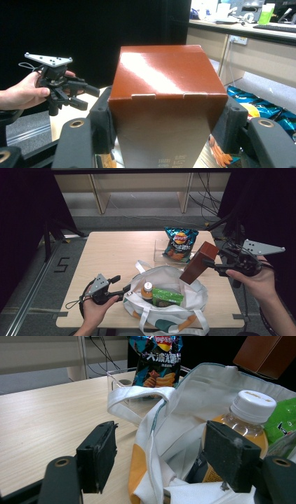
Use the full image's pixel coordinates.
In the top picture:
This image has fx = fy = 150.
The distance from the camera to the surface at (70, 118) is 2 ft.
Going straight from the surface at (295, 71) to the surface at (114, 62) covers 5 ft.
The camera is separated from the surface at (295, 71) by 4 ft.
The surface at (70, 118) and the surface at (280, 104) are 7 ft apart.
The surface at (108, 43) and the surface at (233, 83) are 5 ft apart.
